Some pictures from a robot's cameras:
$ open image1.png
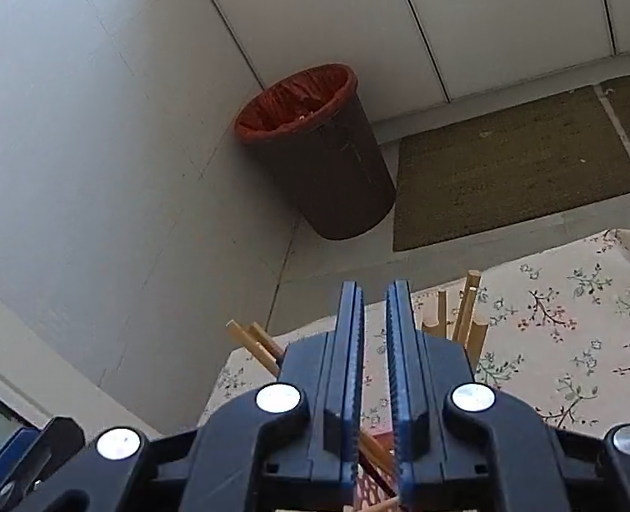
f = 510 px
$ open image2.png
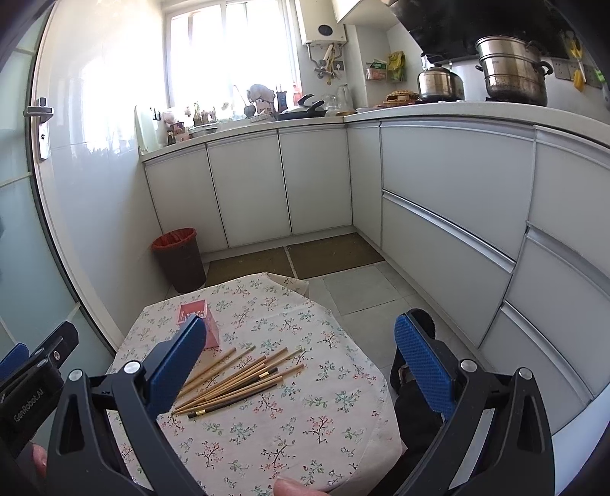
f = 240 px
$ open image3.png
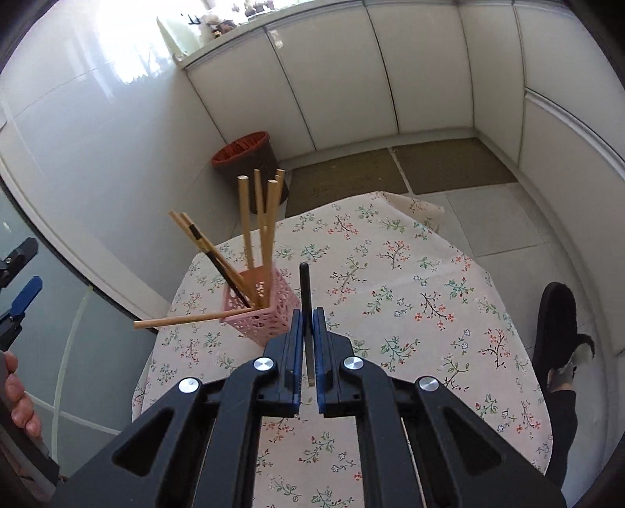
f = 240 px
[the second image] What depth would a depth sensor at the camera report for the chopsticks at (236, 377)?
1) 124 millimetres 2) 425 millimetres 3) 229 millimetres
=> 2)
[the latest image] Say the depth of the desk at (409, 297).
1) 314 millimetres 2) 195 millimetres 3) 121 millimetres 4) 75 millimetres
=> 1)
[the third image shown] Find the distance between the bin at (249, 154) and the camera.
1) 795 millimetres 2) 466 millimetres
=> 1)
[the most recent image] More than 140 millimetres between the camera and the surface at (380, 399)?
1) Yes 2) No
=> 2)
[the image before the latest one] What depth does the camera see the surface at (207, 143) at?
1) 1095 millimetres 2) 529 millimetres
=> 1)
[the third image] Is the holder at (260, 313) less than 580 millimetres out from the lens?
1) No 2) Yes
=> 2)
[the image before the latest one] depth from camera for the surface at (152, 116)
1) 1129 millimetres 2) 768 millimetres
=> 1)
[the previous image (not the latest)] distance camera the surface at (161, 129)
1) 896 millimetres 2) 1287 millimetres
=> 2)
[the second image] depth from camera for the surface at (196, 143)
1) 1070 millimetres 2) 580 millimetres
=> 1)
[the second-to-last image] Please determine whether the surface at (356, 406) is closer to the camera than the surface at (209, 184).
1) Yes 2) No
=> 1)
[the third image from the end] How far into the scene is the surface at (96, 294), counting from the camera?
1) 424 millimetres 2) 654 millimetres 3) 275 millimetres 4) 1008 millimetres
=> 2)
